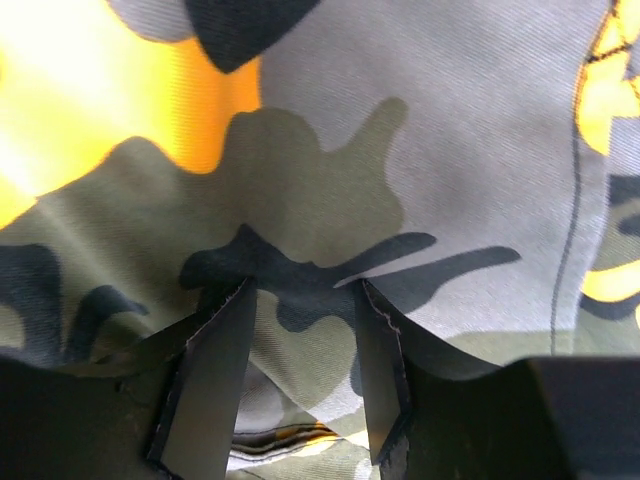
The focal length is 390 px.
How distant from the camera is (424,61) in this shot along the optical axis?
0.103 m

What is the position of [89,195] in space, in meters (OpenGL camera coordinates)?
(-0.069, 0.015, -0.115)

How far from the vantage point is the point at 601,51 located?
0.102 meters

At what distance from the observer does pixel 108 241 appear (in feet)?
0.411

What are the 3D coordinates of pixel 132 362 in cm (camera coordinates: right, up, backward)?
(-3.4, -2.1, -7.1)

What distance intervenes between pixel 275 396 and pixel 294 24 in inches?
5.81

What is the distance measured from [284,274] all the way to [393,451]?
76mm

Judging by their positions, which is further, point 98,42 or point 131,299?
point 131,299

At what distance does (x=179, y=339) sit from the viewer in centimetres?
8.7

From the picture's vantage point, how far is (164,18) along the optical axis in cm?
8.6

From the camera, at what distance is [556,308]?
0.519 feet

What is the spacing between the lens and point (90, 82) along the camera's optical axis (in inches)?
3.76

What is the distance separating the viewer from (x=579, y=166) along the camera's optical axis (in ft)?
0.403

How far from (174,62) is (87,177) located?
0.045 metres

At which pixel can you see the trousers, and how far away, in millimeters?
[450,150], 117 millimeters

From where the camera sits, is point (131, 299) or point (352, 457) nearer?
point (131, 299)

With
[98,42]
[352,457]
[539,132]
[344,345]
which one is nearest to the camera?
[98,42]

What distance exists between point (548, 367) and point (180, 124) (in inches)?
4.00
